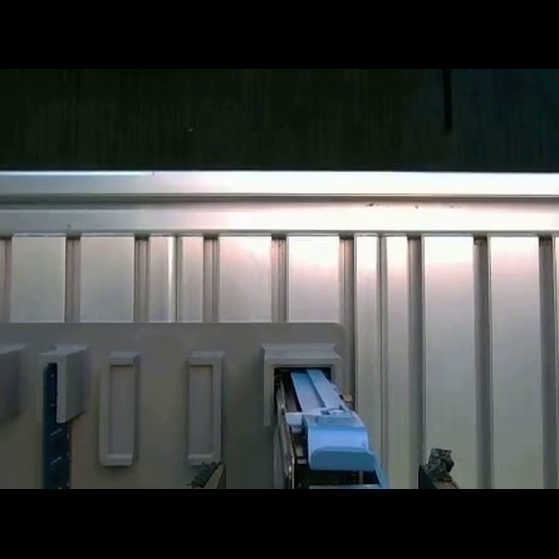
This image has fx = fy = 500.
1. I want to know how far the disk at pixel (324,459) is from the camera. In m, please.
About 0.128 meters.
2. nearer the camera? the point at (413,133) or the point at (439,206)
The point at (439,206).
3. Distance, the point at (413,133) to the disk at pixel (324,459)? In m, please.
About 1.094 meters.
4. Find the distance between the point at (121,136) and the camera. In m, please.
About 1.104 meters.
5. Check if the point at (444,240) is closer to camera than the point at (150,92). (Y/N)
Y.
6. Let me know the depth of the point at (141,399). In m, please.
About 0.275 meters.
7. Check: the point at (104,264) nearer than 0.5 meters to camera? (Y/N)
Y.
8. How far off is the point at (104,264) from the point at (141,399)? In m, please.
About 0.079 meters.
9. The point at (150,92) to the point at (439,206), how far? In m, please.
About 0.976 meters.
